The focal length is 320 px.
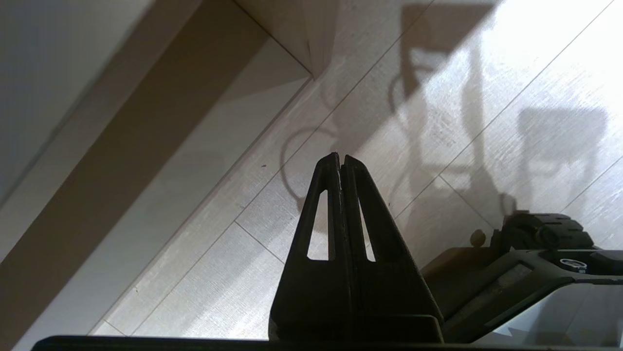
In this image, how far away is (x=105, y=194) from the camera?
461mm

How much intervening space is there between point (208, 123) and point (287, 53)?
0.142 meters

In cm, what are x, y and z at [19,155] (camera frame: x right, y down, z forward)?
(-8.3, -0.6, 8.9)

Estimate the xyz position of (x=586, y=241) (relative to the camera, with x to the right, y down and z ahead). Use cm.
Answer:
(35.9, 8.3, 40.8)

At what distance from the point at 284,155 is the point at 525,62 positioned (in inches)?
15.83

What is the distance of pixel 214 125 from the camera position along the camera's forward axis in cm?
43.3

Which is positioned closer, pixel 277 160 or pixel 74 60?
pixel 74 60

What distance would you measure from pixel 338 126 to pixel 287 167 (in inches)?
4.19

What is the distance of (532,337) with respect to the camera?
0.975 feet

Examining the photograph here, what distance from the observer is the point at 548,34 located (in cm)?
47.5

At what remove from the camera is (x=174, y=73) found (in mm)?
419

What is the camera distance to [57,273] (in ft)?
1.652

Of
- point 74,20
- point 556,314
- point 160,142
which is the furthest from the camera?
point 160,142

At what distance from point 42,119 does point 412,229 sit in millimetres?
523

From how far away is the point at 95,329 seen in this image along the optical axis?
583mm

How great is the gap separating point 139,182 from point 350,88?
34.6 cm

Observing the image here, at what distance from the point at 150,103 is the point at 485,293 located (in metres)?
0.477

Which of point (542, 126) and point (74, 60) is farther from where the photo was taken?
point (542, 126)

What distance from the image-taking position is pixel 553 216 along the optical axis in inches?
18.06

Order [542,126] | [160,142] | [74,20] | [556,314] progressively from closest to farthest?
[74,20]
[556,314]
[160,142]
[542,126]

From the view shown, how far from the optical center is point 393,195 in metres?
0.525

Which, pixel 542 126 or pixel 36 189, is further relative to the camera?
pixel 542 126

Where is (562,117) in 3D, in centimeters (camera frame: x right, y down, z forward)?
(39.9, -9.7, 49.8)
